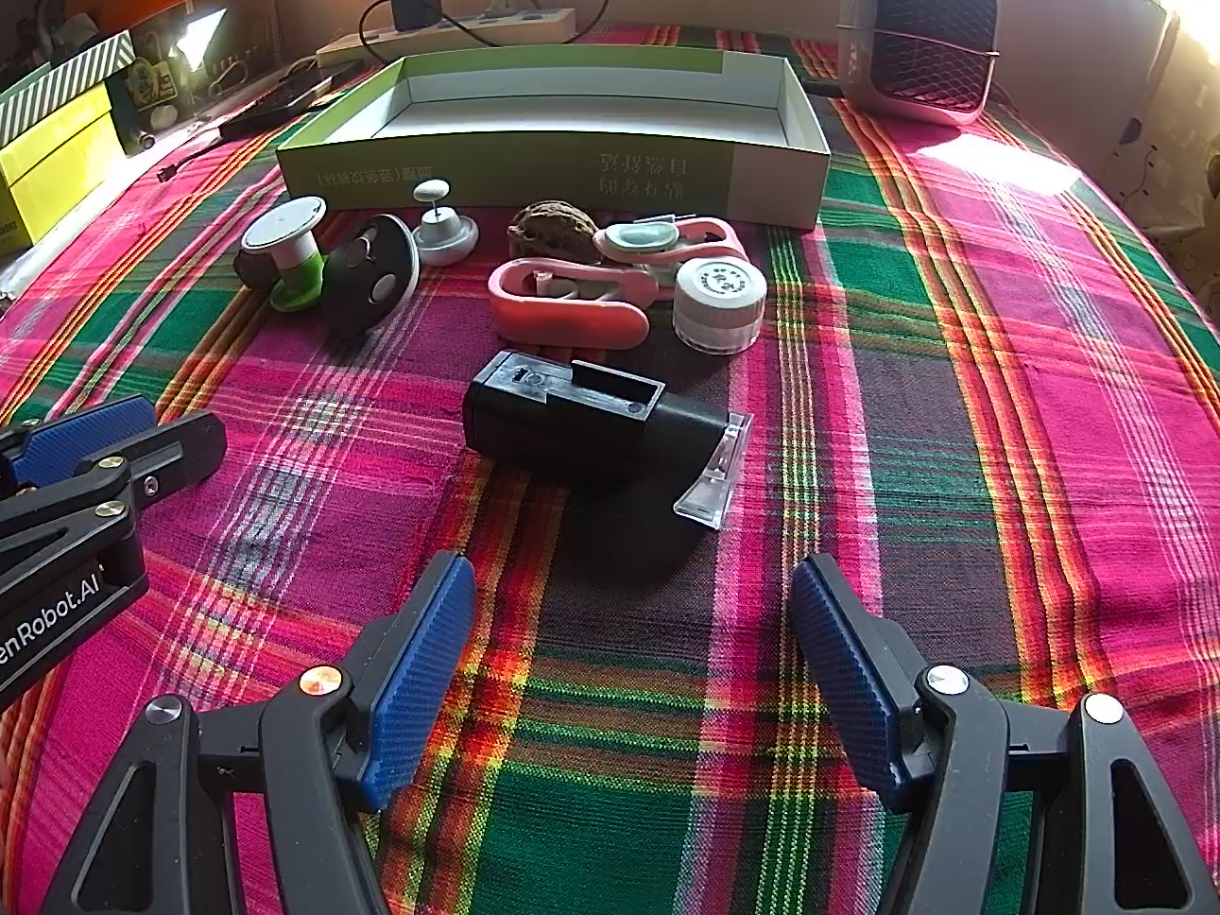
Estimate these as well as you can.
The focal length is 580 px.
With pixel columns counted from the left edge, is the green-and-white spool's column minus the centre column negative or positive?
negative
Would the green-and-white spool be right of centre in a horizontally flipped copy of this image?
yes
To shift a digital zoom from framing the black disc to framing the black block at (586, 422), which horizontal direction must the view pan in the image, right or left?
right
Which has less clearance from the photo's top edge, the black block at (586, 422) or the green-and-white spool?
the green-and-white spool
Relative to the black disc, is steering to the left a move away from or toward it?
toward
Suppose you tipped the photo onto its side so its top edge faced right. Which of the black block at (586, 422) or the black disc would sit nearer the left edge?
the black block
